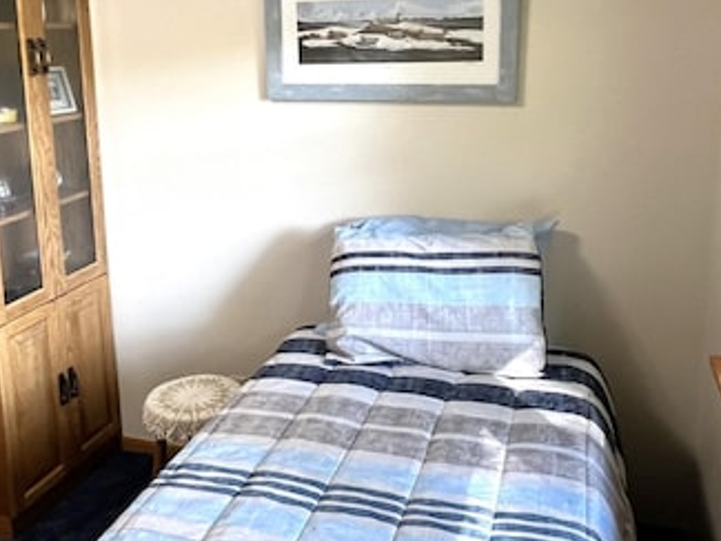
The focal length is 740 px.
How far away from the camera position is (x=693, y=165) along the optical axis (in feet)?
7.31

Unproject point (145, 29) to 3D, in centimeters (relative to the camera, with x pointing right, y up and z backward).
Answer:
(-77, 86, -254)

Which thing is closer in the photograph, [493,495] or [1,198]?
[493,495]

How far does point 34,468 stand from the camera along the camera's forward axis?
8.54ft

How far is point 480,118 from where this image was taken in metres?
2.33

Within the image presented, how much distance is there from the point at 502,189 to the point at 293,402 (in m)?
0.95

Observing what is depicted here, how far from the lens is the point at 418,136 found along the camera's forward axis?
2.40 m

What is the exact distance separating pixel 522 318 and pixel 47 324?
159 cm

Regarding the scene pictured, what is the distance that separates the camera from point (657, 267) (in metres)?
2.34

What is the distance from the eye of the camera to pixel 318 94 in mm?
2413

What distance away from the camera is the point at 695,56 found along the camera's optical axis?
213cm

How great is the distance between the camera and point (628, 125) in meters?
2.23

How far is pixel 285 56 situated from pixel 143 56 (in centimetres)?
55

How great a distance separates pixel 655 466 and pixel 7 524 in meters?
2.12

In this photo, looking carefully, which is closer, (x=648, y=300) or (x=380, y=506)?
(x=380, y=506)

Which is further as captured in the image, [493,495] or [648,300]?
[648,300]

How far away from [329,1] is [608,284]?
127cm

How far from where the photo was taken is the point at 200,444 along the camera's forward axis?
1.84 metres

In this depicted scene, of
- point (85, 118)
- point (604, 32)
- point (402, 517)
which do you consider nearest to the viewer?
point (402, 517)

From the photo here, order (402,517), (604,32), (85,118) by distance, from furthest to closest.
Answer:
(85,118) → (604,32) → (402,517)

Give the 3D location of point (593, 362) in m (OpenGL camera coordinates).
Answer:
(0.71, -0.27, -2.33)

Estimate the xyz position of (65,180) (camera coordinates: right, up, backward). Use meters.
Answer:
(-1.07, 0.33, -2.63)

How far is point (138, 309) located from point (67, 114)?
0.80 m
